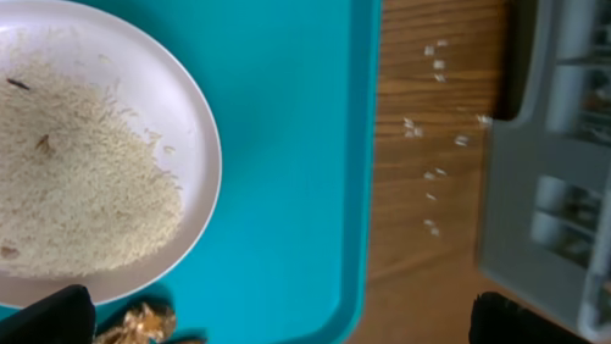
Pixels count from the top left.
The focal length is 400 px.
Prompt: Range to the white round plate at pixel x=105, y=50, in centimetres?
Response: 22.5 centimeters.

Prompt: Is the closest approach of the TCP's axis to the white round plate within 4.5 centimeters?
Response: No.

